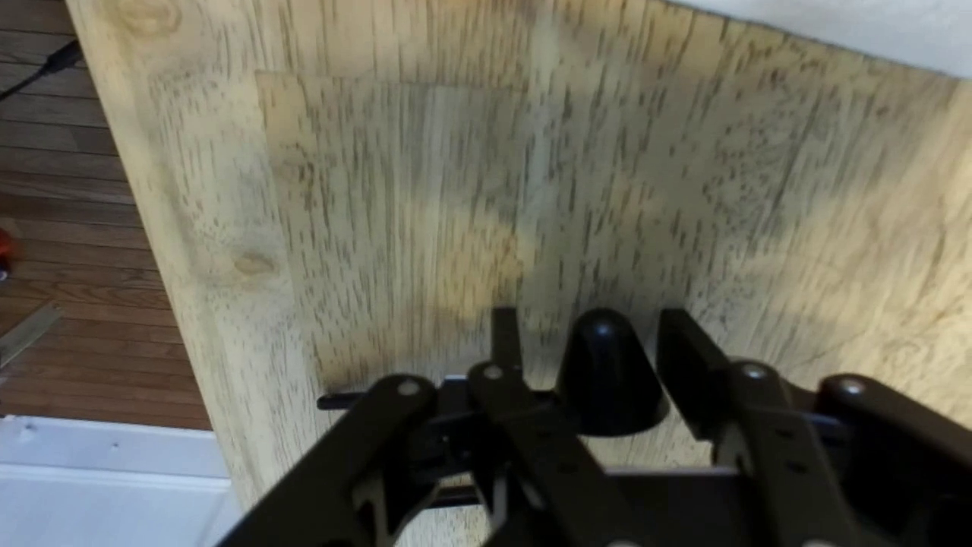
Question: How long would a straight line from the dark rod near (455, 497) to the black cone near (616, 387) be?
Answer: Around 102mm, point to point.

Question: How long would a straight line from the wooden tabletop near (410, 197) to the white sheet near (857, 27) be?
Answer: Around 108mm, point to point.

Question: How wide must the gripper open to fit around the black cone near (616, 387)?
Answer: Close to 29mm.

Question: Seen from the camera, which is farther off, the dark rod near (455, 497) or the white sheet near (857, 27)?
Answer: The more distant is the dark rod.

